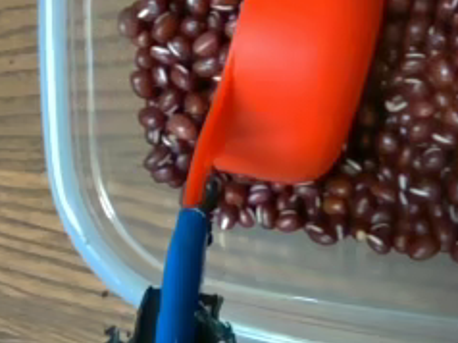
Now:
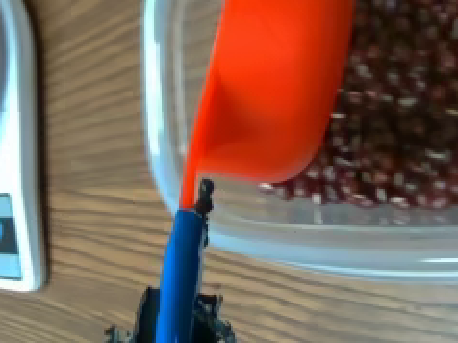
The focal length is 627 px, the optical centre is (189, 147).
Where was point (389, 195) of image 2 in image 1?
[351, 230]
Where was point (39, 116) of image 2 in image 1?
out of view
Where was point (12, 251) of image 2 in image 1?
out of view
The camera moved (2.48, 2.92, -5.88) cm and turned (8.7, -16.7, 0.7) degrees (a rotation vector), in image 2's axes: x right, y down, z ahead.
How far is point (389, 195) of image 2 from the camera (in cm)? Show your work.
Same point in image 1: (351, 230)
Lens distortion: small
Without the rotation = (351, 230) rotated by (-8.7, 16.7, -0.7) degrees = (581, 345)
Shift in x = 581 - 389 = 192 px
Pixels from centre = 581 - 189 = 392 px
Depth = (focal length * move right - pixels from centre * move ahead) / shift = (627 * 2.48 - 392 * (-5.88)) / 192 = (1554.96 - (-2304.96)) / 192 = 3859.92 / 192 = 20.1 cm
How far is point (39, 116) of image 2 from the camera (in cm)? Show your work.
Same point in image 1: out of view, so can't triangulate
Depth by eye ~ 40.4 cm
